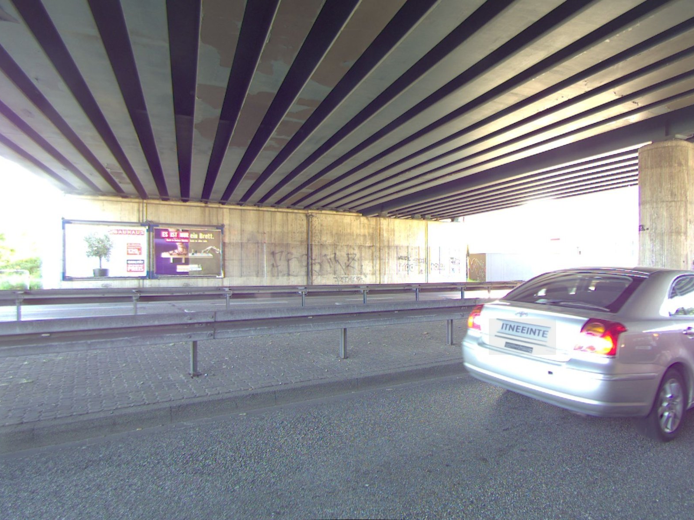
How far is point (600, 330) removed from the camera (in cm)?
327

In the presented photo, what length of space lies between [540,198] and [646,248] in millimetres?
14462

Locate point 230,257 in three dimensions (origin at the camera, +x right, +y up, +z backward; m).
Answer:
(-6.85, 0.15, -25.27)

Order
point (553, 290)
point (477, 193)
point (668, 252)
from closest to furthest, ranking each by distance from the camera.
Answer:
point (553, 290) → point (668, 252) → point (477, 193)

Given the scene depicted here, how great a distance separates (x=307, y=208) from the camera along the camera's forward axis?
27.9 meters

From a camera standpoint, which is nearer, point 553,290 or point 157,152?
point 553,290

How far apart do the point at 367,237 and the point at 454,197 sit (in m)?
6.80

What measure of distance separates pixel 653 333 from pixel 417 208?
28982 mm

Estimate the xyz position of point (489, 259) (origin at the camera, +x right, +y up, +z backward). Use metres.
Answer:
(12.29, 0.04, -36.51)

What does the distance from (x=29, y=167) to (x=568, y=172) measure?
72.8 feet

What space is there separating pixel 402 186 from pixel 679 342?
19.6m

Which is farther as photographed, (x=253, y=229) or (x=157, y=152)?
(x=253, y=229)

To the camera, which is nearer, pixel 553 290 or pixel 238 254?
pixel 553 290

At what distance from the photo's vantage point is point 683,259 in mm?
11995

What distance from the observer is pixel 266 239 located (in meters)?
26.3

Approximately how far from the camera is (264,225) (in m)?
26.3

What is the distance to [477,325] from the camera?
4.14m

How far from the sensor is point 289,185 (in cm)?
2123

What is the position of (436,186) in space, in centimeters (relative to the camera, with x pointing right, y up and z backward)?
(511, 406, -2437)

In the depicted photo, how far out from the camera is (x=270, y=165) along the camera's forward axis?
19.4m

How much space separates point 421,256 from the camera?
32.3m

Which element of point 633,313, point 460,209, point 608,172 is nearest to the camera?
point 633,313

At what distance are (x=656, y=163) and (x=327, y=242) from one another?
19.3m
